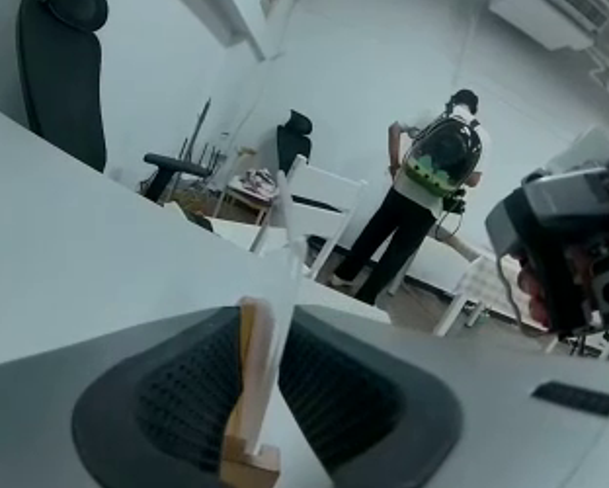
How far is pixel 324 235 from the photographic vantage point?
1.10 m

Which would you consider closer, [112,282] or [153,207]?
[112,282]

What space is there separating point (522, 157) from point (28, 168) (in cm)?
354.5

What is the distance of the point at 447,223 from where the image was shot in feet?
9.22

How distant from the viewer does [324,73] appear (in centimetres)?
232.6

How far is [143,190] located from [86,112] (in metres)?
0.94

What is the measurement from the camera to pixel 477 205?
109.37 inches

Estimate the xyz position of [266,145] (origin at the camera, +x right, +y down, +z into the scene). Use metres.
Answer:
(-0.335, -0.887, 2.537)

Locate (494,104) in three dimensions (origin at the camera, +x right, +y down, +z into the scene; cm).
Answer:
(188.6, -123.3, 243.8)

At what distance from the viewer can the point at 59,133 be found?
50.0cm

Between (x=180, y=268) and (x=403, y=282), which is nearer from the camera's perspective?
(x=180, y=268)

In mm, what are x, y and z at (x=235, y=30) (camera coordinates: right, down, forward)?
(-438, -1431, 1602)

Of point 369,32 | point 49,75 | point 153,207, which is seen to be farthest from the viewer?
point 369,32

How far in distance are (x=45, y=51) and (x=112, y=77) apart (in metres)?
0.55

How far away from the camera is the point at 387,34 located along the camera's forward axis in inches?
86.80

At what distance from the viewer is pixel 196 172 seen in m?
0.98

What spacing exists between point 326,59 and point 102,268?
2672mm

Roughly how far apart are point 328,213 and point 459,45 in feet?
8.20

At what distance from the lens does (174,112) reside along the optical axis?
148.8 centimetres

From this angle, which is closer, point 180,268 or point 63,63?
point 180,268

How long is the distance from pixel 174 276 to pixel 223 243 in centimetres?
11.7

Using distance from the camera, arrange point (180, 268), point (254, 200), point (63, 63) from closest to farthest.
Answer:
1. point (180, 268)
2. point (63, 63)
3. point (254, 200)

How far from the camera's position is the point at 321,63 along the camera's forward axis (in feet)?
7.52
